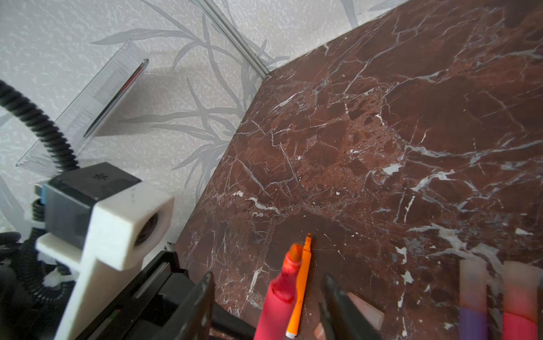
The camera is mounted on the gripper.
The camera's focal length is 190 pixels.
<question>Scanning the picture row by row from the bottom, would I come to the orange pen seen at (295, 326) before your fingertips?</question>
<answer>yep</answer>
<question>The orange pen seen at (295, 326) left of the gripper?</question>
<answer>nope</answer>
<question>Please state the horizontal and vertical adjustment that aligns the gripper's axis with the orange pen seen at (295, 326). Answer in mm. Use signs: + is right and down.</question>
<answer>[41, 182]</answer>
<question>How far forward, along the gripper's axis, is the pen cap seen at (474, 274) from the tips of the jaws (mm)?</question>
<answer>44</answer>
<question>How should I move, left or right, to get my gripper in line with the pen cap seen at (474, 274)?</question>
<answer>right</answer>
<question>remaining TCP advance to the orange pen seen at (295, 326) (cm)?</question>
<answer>7.0</answer>
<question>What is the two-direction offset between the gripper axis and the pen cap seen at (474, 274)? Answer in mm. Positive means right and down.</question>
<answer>[179, 57]</answer>
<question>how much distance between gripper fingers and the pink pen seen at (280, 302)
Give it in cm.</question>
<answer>1.2</answer>
